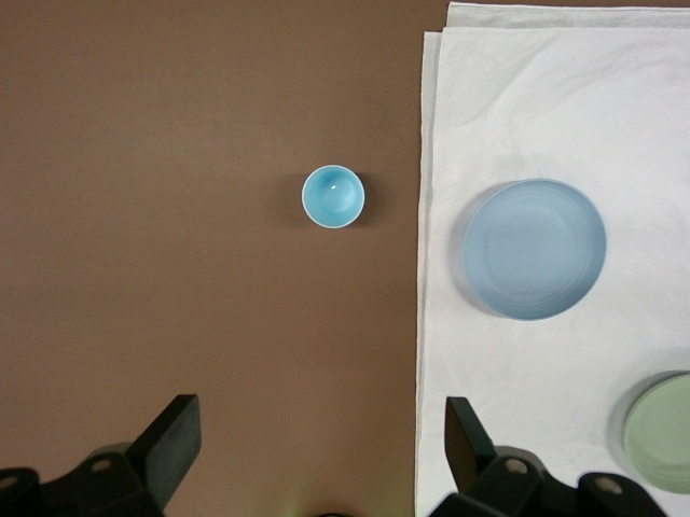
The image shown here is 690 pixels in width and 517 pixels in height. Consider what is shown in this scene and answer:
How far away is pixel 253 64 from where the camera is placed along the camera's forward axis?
561mm

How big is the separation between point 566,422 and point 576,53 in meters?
0.532

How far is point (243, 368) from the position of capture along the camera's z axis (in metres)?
0.640

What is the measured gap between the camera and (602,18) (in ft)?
1.766

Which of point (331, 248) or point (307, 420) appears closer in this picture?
point (331, 248)

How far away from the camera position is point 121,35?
557mm

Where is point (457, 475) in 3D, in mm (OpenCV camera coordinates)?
(35, 68, 133)

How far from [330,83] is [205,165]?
20.7cm

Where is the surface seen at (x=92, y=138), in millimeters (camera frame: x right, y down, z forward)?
(-361, -176, 583)

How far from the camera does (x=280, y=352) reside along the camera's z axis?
0.634 metres

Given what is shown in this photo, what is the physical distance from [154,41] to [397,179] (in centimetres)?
37.7

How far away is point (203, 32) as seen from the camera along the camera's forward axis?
0.554 m

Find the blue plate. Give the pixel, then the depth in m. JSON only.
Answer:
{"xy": [533, 248], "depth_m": 0.588}

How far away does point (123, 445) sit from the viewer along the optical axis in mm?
664

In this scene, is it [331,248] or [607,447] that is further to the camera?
[607,447]

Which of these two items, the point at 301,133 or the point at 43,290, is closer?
the point at 301,133

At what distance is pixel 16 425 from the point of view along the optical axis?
667 millimetres

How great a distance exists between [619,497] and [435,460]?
63.0 centimetres
